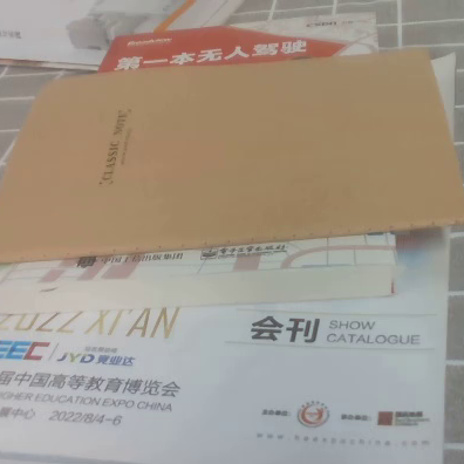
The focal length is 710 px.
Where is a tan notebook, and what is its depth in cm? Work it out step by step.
Pixel: (237, 145)
Edges: (4, 171), (450, 137)
Size in pixels = sqrt((450 - 4)^2 + (171 - 137)^2) = 447 px
Actual size ≈ 20.3 cm
Distance = focal length * actual size / size in pixels = 710 * 20.3 / 447 = 32.2 cm
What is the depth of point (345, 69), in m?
0.355
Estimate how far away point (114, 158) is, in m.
0.327
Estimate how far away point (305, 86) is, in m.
0.349
